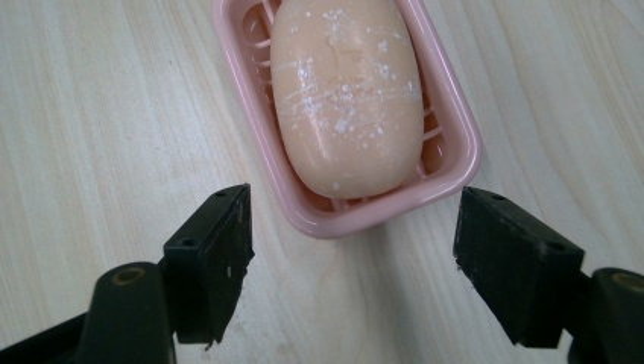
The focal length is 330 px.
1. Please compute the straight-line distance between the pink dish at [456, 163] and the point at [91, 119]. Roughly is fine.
7 inches
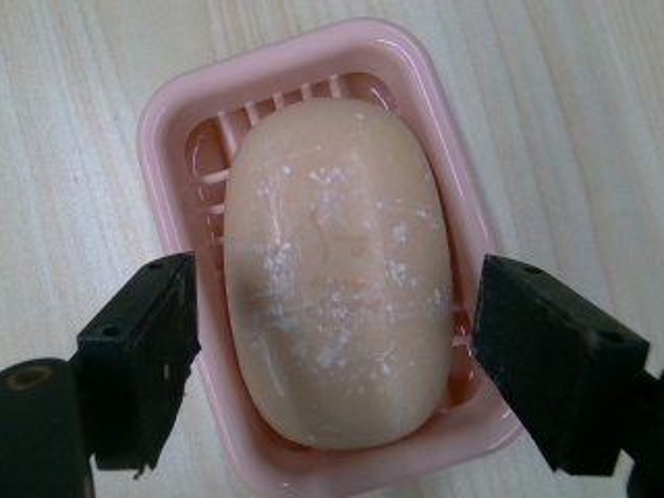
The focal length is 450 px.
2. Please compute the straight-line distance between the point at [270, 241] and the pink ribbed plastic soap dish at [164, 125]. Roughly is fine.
2 inches
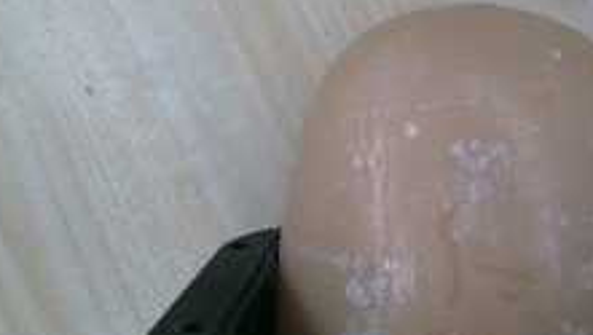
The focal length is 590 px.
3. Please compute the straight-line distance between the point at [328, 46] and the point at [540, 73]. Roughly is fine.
2 inches
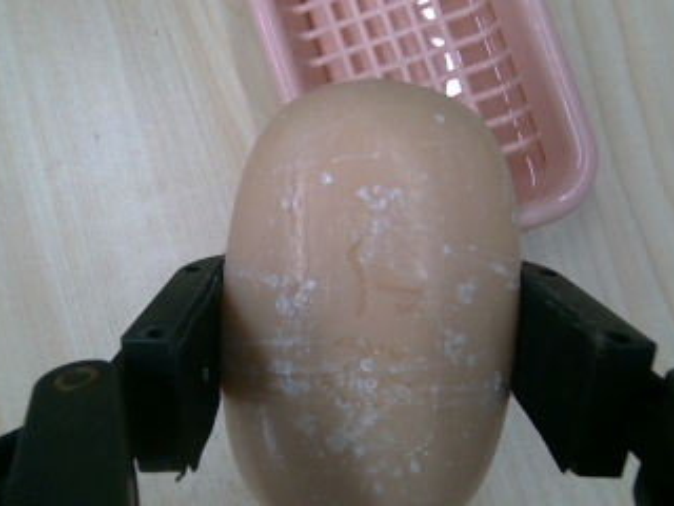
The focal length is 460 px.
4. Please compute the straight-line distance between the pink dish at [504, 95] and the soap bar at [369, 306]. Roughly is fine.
4 inches
